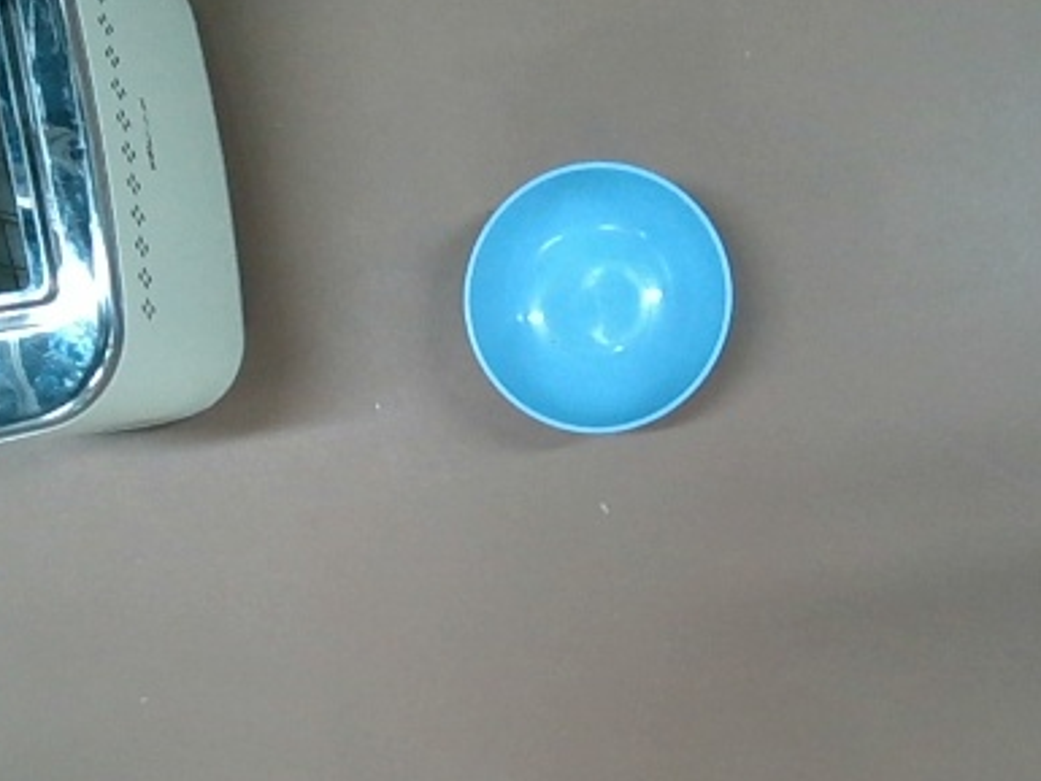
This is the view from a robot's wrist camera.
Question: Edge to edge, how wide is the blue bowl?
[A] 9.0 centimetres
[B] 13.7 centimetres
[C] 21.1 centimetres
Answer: B

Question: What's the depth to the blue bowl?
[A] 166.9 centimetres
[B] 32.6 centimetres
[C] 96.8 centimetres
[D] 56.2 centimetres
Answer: D

